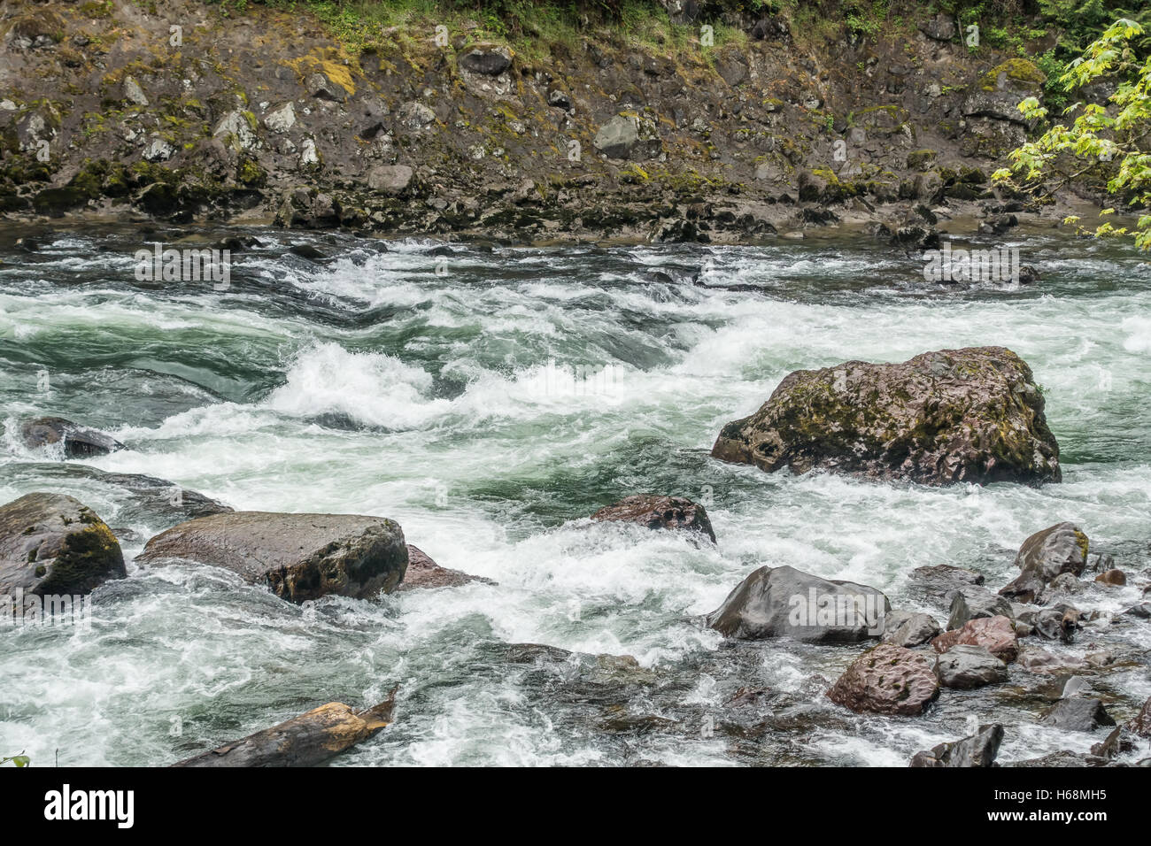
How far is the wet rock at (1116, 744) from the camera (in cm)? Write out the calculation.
Edge pixels: (1094, 755), (1127, 728)
Real size ≈ 24.2 cm
Size in the image = √((1127 − 1094)² + (755 − 728)²) = 43 px
Focal length ≈ 940 px
Distance = focal length × real size ÷ size in the image = 940 × 24.2 ÷ 43 = 529.0 cm
